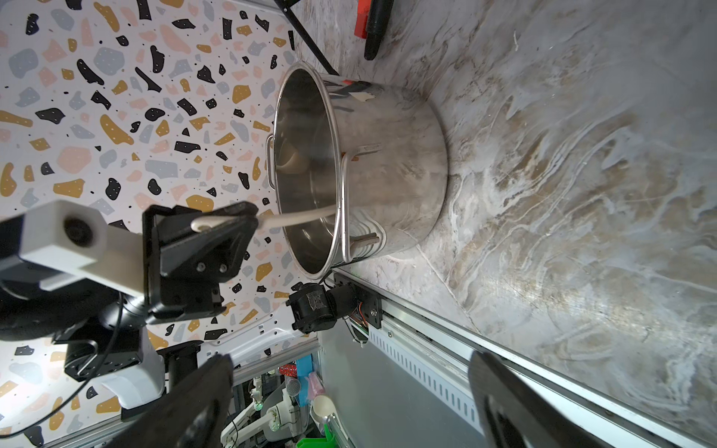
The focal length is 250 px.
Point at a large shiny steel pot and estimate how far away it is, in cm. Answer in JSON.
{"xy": [357, 154], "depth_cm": 25.3}
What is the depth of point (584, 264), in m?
0.221
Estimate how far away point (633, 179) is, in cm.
19.0
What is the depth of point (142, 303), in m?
0.235
